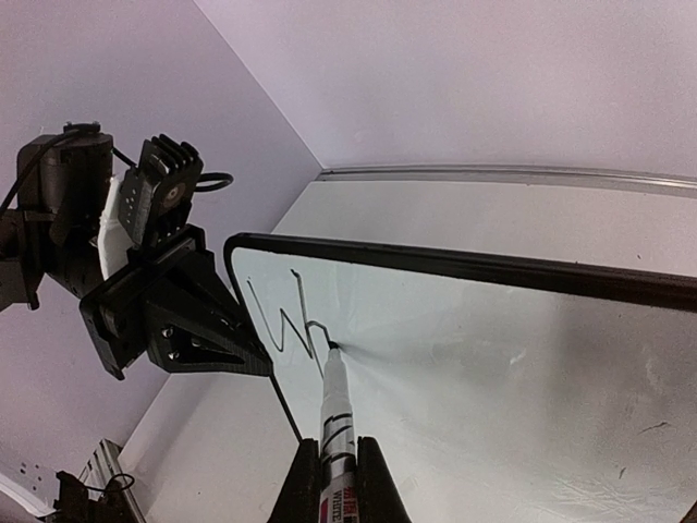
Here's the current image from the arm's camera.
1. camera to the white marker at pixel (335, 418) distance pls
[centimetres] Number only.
10.2
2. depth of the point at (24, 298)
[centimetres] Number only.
20.5
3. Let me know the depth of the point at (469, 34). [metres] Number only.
0.394
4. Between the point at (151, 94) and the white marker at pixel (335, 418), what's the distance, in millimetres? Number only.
667
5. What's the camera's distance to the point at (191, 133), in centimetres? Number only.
63.2
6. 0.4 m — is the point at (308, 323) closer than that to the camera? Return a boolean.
true
